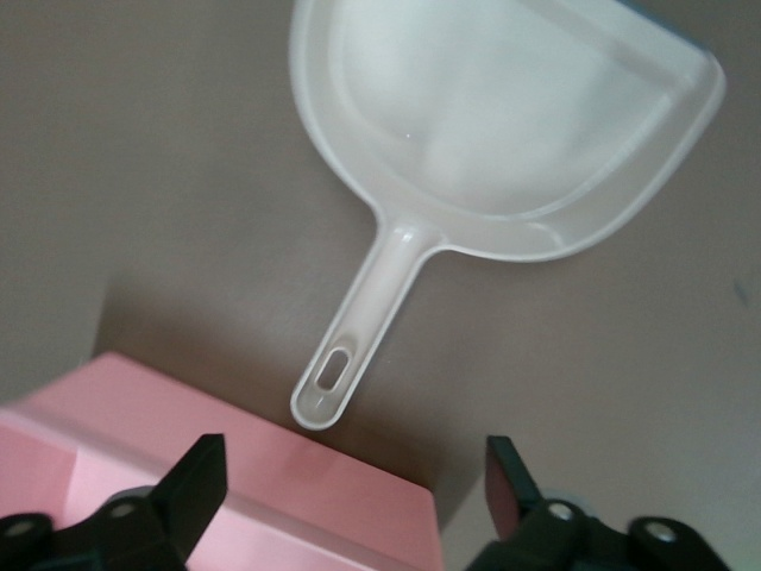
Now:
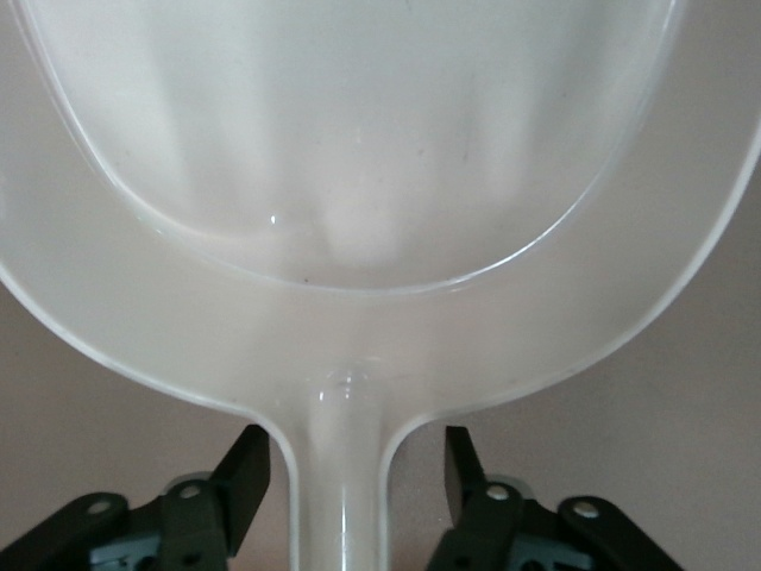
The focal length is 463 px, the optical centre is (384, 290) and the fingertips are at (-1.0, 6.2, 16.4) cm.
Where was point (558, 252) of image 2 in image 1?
[535, 220]
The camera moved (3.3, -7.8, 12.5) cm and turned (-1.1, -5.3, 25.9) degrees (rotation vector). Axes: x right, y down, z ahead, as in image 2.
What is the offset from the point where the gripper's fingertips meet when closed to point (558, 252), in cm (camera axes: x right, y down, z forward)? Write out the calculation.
Same point in image 1: (535, 220)
Lens distortion: small
Without the rotation = (535, 220) rotated by (1.1, 5.3, -25.9) degrees = (533, 138)
Disparity in y = 138 - 252 = -114 px
Pixels from centre = 138 - 290 = -152 px
Depth = (focal length * move down - pixels from centre * move ahead) / disparity = (463 * (-7.8) - (-152) * 12.5) / (-114) = (-3611.4 - (-1900)) / (-114) = -1711.4 / (-114) = 15.0 cm
Right of the camera = (x - centre x) * depth / focal length = (558 - 384) * 15.0 / 463 = 5.6 cm
Down from the camera = (y - centre y) * depth / focal length = (252 - 290) * 15.0 / 463 = -1.2 cm
Offset = (right, down, depth) - fingertips = (5.6, -1.2, 15.0) - (-1.0, 6.2, 16.4) = (6.6, -7.4, -1.4) cm
Between the fingers? no
